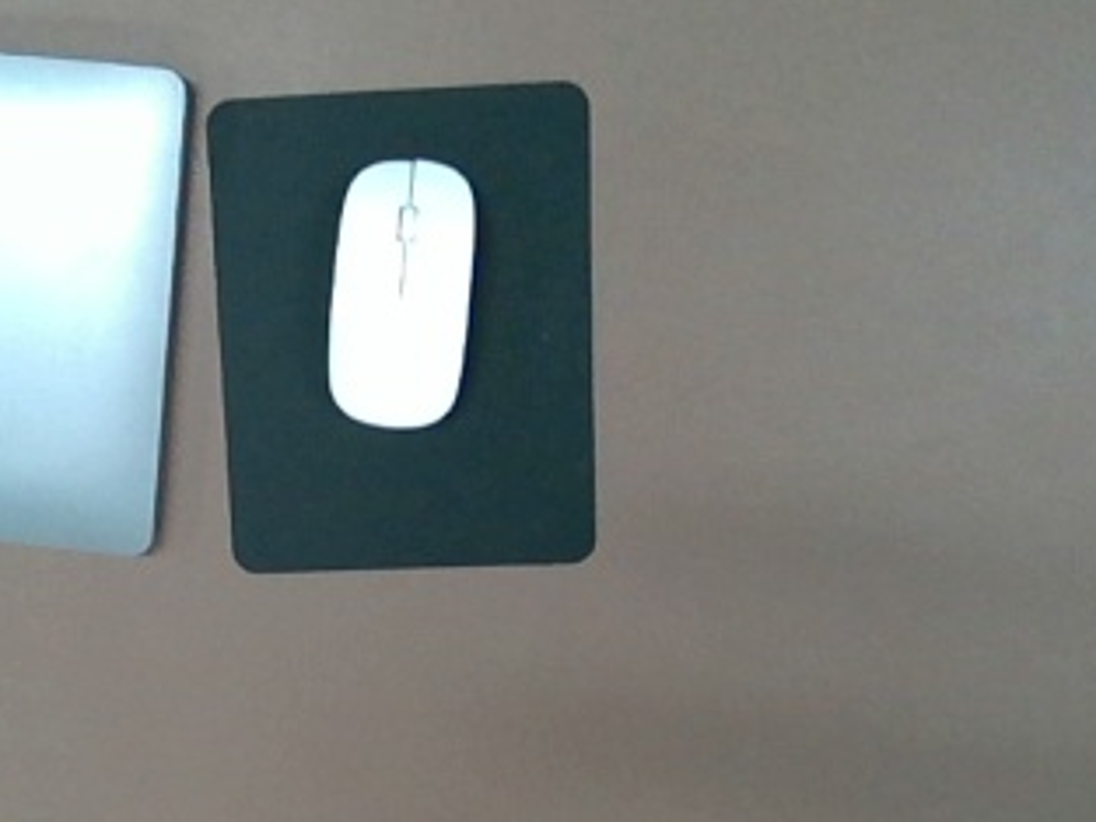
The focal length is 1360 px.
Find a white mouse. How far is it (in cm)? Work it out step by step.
Pixel: (407, 211)
Edge pixels: (390, 429), (412, 164)
Apparent size = √((412 - 390)² + (429 - 164)²) = 266 px
Actual size ≈ 11.3 cm
Depth = focal length × actual size / apparent size = 1360 × 11.3 / 266 = 57.8 cm
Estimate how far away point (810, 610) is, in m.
0.613
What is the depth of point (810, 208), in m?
0.580
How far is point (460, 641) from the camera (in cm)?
62.4
